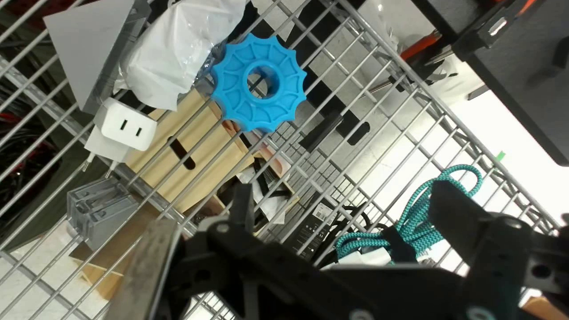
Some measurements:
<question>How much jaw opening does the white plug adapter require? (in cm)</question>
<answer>3.0</answer>
